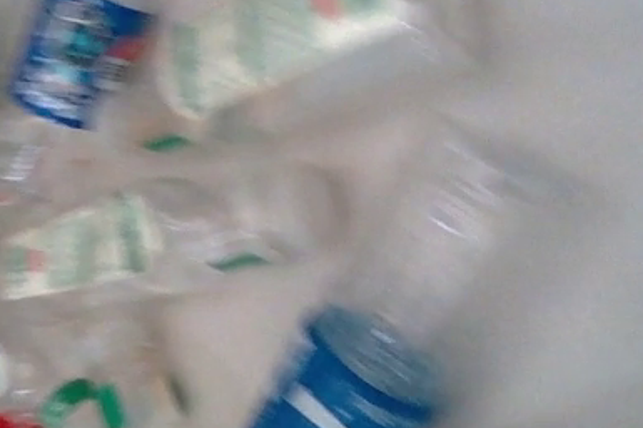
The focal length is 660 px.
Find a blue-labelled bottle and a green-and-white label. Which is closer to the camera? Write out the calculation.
Blue-labelled bottle: pixel (358, 392), depth ~ 24.2 cm
Green-and-white label: pixel (109, 241), depth ~ 33.1 cm
Compare the depths: 24.2 < 33.1
Closer: blue-labelled bottle
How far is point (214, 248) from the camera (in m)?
0.306
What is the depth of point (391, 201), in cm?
29.3
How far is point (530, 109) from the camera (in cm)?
25.3
